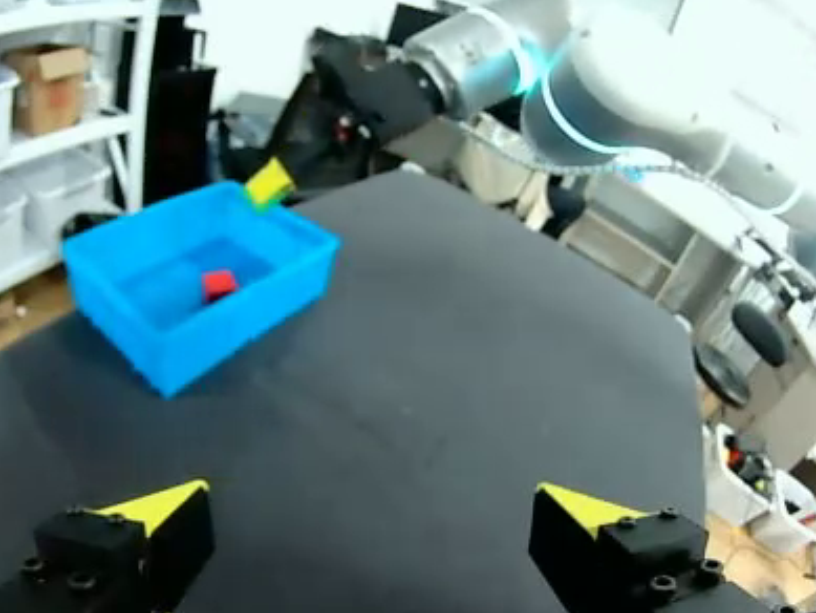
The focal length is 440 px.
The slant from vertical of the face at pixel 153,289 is 87 degrees.
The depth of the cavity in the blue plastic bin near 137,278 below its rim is 3 inches.
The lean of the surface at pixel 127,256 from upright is 5 degrees.
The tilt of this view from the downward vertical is 56 degrees.
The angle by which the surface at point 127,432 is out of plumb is 90 degrees.
